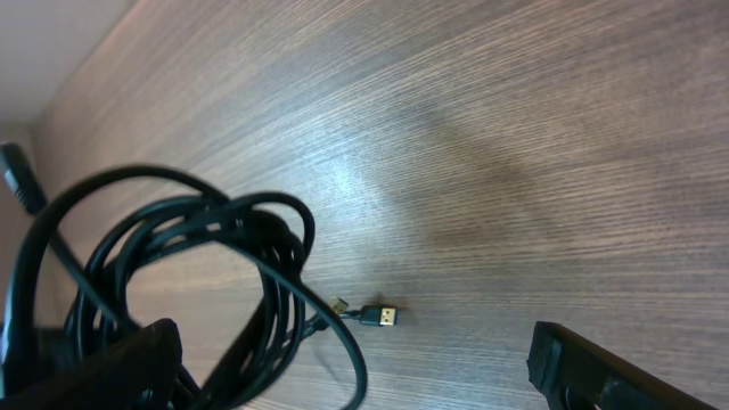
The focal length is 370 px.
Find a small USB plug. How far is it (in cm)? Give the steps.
Pixel: (378, 314)
Edge pixels: (360, 314), (397, 317)
Span in pixels = sqrt((397 - 360)^2 + (317 - 314)^2) = 37 px
Actual span: about 3.1 cm
Distance from the camera = focal length * actual span / span in pixels = 370 * 3.1 / 37 = 31.0 cm
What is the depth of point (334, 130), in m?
0.31
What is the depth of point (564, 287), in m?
0.22
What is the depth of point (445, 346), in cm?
26.3
